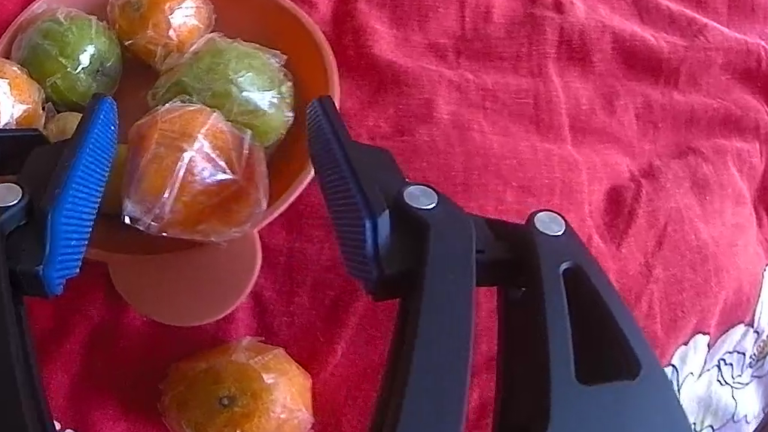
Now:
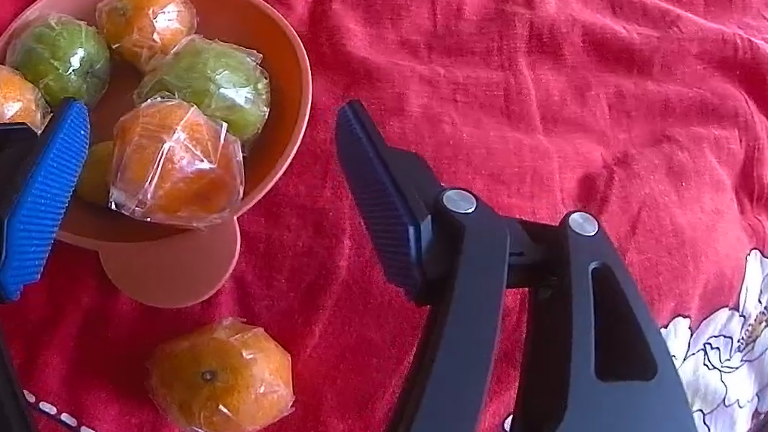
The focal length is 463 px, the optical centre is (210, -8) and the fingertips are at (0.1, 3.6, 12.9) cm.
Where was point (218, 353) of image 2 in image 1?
[237, 377]
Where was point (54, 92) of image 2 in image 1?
[62, 91]
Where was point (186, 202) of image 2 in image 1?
[205, 216]
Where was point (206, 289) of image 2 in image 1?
[224, 307]
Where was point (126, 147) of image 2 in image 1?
[142, 156]
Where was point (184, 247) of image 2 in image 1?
[201, 262]
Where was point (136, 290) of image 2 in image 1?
[148, 307]
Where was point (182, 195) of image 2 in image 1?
[202, 208]
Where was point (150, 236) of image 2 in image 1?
[166, 250]
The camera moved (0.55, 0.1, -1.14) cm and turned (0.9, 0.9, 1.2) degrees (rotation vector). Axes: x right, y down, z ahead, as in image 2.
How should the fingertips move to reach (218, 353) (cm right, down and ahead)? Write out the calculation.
Match in image 1: (237, 377)
Lens distortion: too large to triangulate
Depth by eye ~ 10.0 cm
Right of the camera ~ 0.2 cm
Down from the camera ~ 10.1 cm
Offset = (right, down, depth) - fingertips = (0.2, 10.1, 10.0) - (0.1, 3.6, 12.9) = (0.1, 6.5, -2.9) cm
Would the fingertips close on that exact spot? no
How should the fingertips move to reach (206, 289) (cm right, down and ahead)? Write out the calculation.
Match in image 1: (224, 307)
Lens distortion: too large to triangulate
Depth by eye ~ 12.0 cm
Right of the camera ~ -0.1 cm
Down from the camera ~ 9.1 cm
Offset = (right, down, depth) - fingertips = (-0.1, 9.1, 12.0) - (0.1, 3.6, 12.9) = (-0.2, 5.5, -0.9) cm
Would the fingertips close on that exact spot? no
